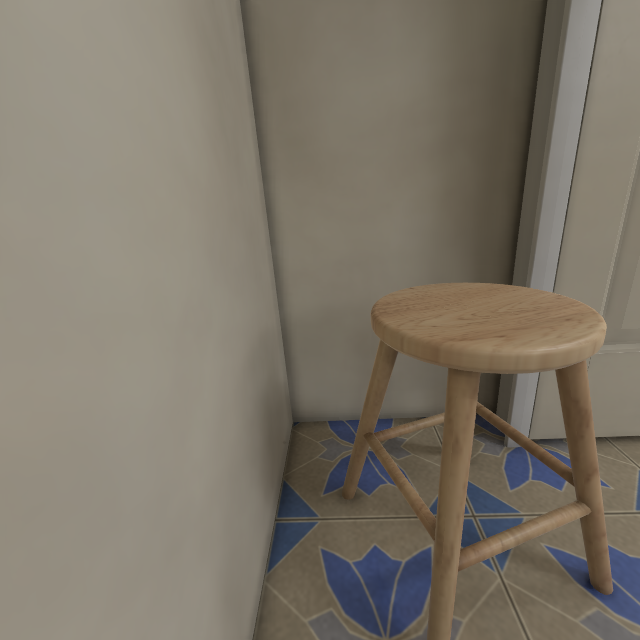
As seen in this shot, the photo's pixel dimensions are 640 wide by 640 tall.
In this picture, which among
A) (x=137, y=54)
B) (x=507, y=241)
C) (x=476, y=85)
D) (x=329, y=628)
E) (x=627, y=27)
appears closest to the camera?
(x=137, y=54)

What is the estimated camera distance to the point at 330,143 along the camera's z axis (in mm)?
717

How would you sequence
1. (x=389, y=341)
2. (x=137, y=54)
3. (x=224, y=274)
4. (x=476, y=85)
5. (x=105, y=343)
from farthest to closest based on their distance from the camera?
(x=476, y=85)
(x=224, y=274)
(x=389, y=341)
(x=137, y=54)
(x=105, y=343)

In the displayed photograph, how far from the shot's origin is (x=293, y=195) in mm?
756

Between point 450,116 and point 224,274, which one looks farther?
point 450,116

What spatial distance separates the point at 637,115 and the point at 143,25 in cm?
77.9

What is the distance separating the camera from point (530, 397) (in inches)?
30.07

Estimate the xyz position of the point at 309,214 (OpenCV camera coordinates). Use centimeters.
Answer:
(-2.5, -24.7, 76.9)

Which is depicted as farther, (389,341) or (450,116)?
(450,116)

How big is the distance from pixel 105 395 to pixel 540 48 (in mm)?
925

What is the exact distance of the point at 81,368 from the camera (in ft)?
0.658

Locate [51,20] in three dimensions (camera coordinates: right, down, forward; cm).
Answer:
(-15.8, -17.7, 19.4)

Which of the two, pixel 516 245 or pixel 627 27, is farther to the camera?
pixel 516 245

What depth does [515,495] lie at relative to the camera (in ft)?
2.245

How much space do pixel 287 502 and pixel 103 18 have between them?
30.72 inches

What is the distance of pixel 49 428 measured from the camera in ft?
0.580

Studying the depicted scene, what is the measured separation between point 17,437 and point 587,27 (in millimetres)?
866

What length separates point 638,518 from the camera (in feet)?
2.028

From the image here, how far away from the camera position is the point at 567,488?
2.265ft

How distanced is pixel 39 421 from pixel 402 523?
664 mm

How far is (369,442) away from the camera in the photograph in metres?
0.600

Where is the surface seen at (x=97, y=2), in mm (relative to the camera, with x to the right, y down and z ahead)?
(-159, -227, 234)

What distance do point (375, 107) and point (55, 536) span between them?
80.5 centimetres
